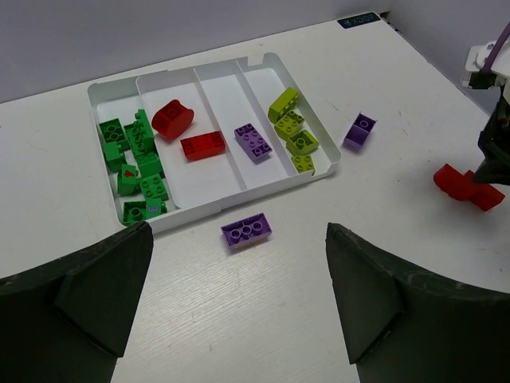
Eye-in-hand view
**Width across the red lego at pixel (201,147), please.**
3.6 centimeters

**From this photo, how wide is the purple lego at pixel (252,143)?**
3.4 centimeters

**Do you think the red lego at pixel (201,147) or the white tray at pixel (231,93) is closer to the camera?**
the red lego

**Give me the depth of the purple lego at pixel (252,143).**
49.4 centimeters

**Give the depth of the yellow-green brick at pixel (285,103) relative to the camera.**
52.8 centimeters

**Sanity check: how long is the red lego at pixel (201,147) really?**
6.2 centimeters

